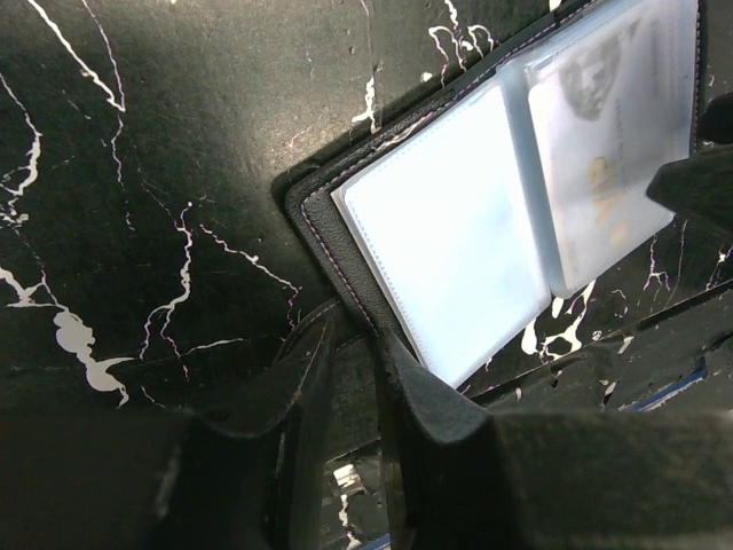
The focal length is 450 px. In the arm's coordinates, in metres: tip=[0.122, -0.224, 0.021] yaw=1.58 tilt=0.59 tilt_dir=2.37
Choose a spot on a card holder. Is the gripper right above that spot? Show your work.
Card holder: pixel (472, 325)
Spot straight below the gripper: (347, 327)
Gap right in the image ≈ 0.045 m
Gap up in the image ≈ -0.004 m
Image right, in the arm's axes = (cos(yaw), sin(yaw)) = (cos(1.58), sin(1.58)) = (-0.009, 1.000)
Image up, in the arm's axes = (-sin(yaw), cos(yaw)) = (-1.000, -0.009)
Move = gap right × image right + gap up × image up = 0.045 × (-0.009, 1.000) + (-0.004) × (-1.000, -0.009) = (0.004, 0.045) m
New position = tip + move = (0.122, -0.224) + (0.004, 0.045) = (0.126, -0.179) m
Length of the move = √(0.004² + 0.045²) = 0.045 m
Lined up (within 0.02 m)? 0.045 ≥ 0.02, so no
